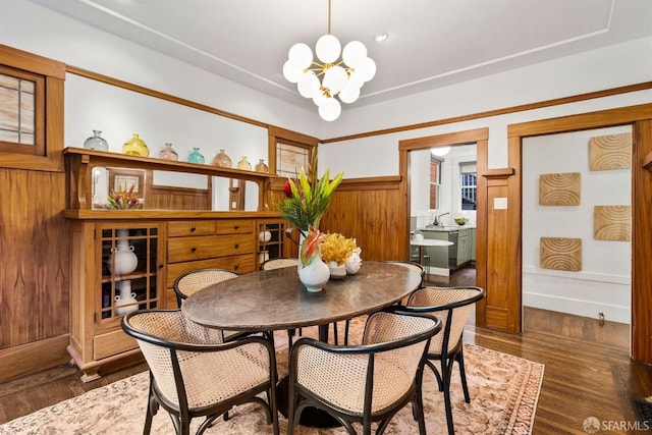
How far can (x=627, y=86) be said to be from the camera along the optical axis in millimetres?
2766

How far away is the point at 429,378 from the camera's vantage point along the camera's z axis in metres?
2.34

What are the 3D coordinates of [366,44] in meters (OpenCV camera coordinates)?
(0.38, -1.63, 2.87)

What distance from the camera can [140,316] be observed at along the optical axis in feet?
4.86

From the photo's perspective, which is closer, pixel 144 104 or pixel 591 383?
pixel 591 383

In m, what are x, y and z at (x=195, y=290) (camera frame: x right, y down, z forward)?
(-0.94, 0.53, 2.19)

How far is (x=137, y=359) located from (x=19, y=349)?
31.2 inches

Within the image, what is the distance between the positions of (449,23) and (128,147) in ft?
9.75

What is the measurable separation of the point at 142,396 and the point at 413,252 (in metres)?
4.92

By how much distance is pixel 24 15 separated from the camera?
90.1 inches

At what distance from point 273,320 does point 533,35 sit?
3251 mm

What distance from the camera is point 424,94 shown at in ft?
13.0

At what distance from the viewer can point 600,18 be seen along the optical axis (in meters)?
2.47

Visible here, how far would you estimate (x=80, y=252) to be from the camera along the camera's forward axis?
2289 mm

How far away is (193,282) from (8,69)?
2097 millimetres

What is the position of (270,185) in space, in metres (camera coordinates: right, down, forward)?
(-0.75, -0.43, 4.11)

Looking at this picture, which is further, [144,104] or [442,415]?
[144,104]

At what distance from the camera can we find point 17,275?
2.31 metres

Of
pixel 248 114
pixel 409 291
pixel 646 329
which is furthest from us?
pixel 248 114

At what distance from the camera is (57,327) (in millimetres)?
2500

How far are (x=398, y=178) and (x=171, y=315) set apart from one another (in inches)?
129

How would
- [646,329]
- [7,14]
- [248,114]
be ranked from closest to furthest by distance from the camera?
[7,14] → [646,329] → [248,114]

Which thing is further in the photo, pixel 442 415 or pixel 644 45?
pixel 644 45
